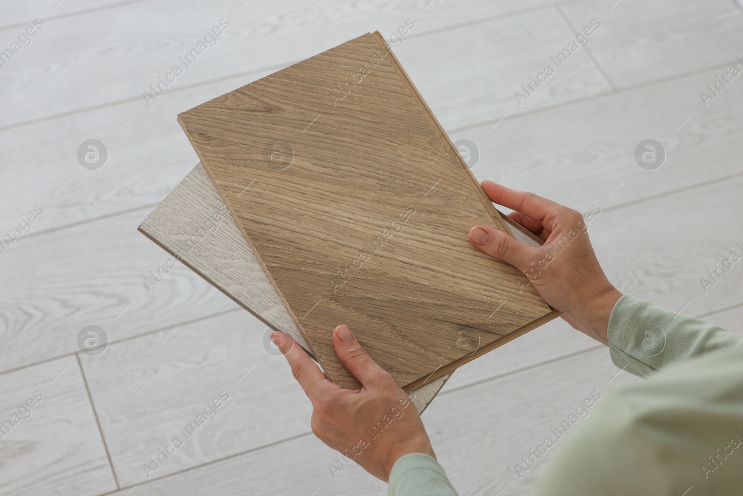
Range to the light beige wood flooring sample near [362, 214]? Measure in millimetres. Spell it out.
=> Six hundred seventy millimetres
How far does the light beige wood flooring sample near [362, 214] extend at its longest? Measure in millimetres. Spell it out.
=> Two hundred seventy-six millimetres
Looking at the light beige wood flooring sample near [362, 214], how wide is it? Measure in millimetres. Spell it out.
=> One hundred seventy-six millimetres
In the real world, how long is the white wooden plank near [228, 258]? Measure in millimetres. Spell it out.
=> Two hundred sixty-four millimetres
how far away is the white wooden plank near [228, 258] from the camera in this shot
Measure in millimetres. Spell it out.
=> Six hundred seventy-two millimetres
